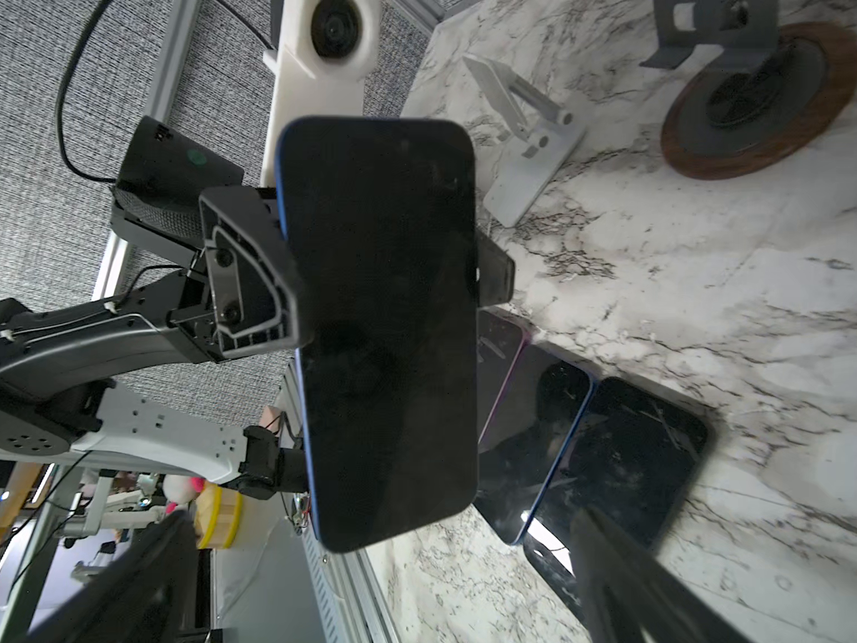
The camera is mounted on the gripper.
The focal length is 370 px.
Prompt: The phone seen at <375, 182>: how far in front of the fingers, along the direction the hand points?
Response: 2.7 in ahead.

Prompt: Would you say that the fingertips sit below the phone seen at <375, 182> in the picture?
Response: Yes.

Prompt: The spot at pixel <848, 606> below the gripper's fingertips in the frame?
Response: Yes.

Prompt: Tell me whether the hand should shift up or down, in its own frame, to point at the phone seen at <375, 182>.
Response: Shift up.

